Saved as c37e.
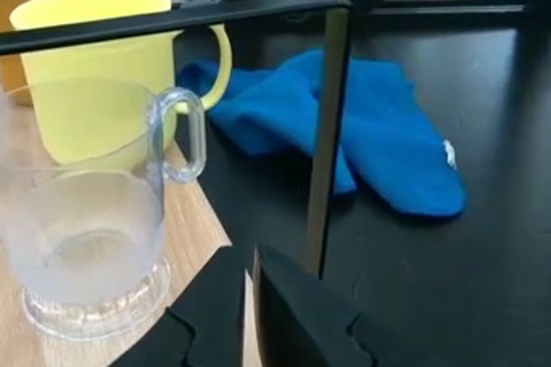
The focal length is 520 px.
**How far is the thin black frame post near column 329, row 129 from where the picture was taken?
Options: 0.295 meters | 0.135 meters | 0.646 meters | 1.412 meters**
0.135 meters

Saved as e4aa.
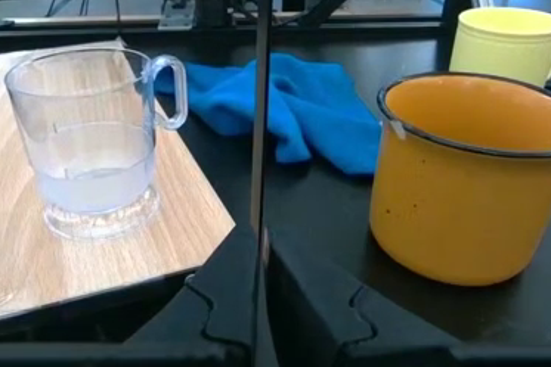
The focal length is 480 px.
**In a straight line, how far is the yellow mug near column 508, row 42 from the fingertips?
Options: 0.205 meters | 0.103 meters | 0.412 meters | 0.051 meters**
0.412 meters

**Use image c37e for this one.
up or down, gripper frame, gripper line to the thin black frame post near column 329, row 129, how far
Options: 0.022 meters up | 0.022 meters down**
0.022 meters up

